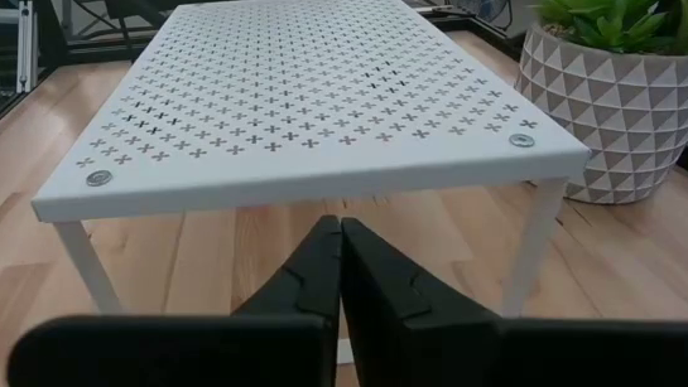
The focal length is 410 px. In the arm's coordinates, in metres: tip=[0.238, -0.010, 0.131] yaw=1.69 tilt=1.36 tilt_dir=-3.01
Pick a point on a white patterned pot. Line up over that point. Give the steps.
White patterned pot: pixel (624, 98)
Where the gripper would land: below the picture
Error right in the picture ≈ 0.212 m
Error up in the picture ≈ 0.183 m
Picture right, in the arm's axes = (cos(yaw), sin(yaw)) = (cos(1.69), sin(1.69)) = (-0.119, 0.993)
Picture up, in the arm's axes = (-sin(yaw), cos(yaw)) = (-0.993, -0.119)
Move = error right × picture right + error up × picture up = 0.212 × (-0.119, 0.993) + 0.183 × (-0.993, -0.119) = (-0.207, 0.189) m
New position = tip + move = (0.238, -0.010) + (-0.207, 0.189) = (0.031, 0.179) m
Length of the move = √((-0.207)² + 0.189²) = 0.280 m
Already lined up (within 0.02 m)? 0.280 ≥ 0.02, so no
